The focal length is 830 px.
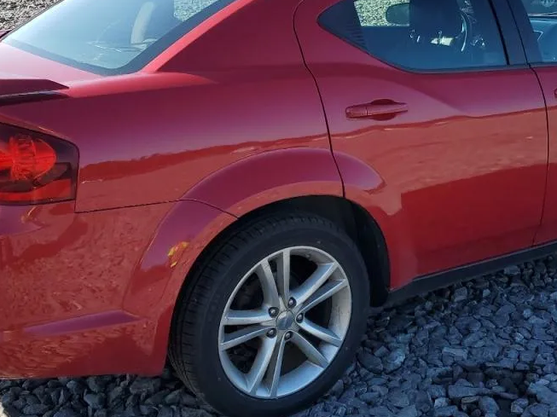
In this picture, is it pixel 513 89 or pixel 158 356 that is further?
pixel 513 89

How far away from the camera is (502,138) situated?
10.9ft

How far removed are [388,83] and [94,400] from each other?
5.32 feet

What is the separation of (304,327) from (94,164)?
1008 mm

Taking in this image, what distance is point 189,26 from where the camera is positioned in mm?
2910

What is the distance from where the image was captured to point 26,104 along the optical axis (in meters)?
2.52

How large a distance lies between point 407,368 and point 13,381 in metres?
1.55

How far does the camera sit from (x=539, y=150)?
135 inches

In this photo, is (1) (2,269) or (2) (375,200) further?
(2) (375,200)

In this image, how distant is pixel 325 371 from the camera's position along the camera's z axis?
3.14 metres

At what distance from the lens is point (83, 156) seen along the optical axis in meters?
2.51

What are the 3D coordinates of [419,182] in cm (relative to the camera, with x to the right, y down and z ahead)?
(54, -10, 314)

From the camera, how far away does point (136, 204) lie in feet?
8.56

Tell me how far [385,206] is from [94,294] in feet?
3.57

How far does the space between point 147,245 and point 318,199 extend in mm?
670

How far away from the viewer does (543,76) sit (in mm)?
3453

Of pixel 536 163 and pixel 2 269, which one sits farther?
pixel 536 163

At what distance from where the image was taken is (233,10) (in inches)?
114

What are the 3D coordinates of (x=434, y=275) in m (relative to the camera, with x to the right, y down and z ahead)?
(0.63, 0.27, 3.37)

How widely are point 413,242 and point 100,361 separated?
1237 mm

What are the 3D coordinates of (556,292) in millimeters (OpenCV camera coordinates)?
(1335, 406, 3954)
